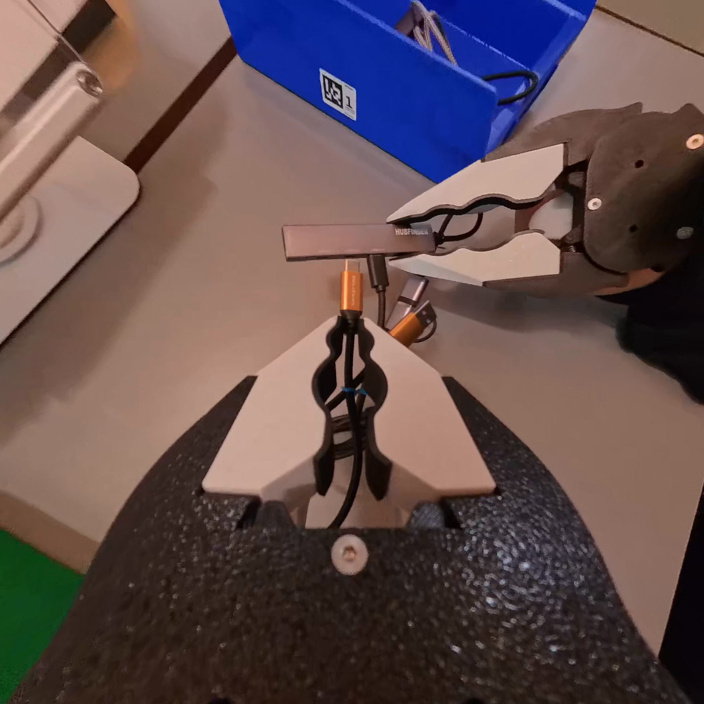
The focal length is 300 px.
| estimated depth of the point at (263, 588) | 0.046 m |
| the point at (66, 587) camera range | 0.202 m |
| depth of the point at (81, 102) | 0.176 m |
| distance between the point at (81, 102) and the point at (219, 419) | 0.230 m |
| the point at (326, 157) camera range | 0.298 m |
